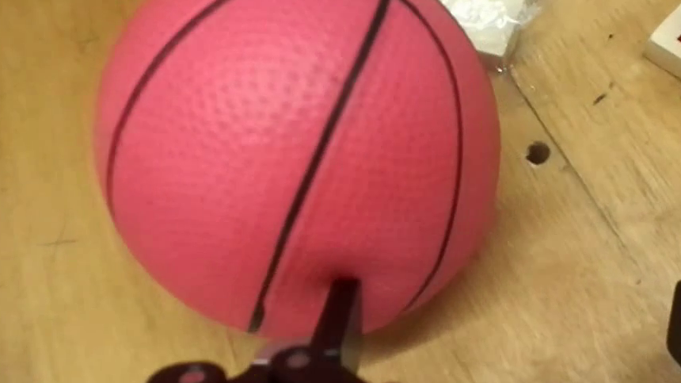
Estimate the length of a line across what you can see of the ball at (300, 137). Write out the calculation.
Real span ≈ 10.9 cm
Opposite edges: (94, 137), (499, 137)
Apparent span = 499 − 94 = 405 px
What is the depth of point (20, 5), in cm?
32.4
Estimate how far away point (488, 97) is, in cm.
16.7
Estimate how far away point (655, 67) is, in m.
0.232
